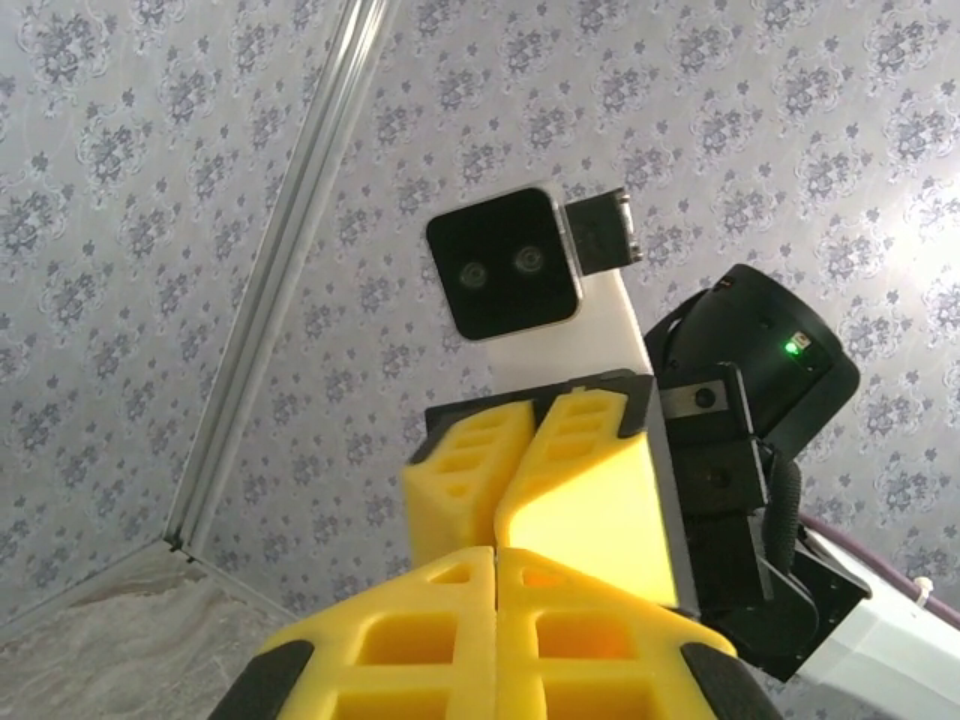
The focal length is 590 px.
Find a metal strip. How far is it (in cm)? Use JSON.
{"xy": [365, 21], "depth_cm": 66.8}
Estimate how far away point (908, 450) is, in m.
0.619
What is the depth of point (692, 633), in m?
0.065
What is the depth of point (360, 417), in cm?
76.5
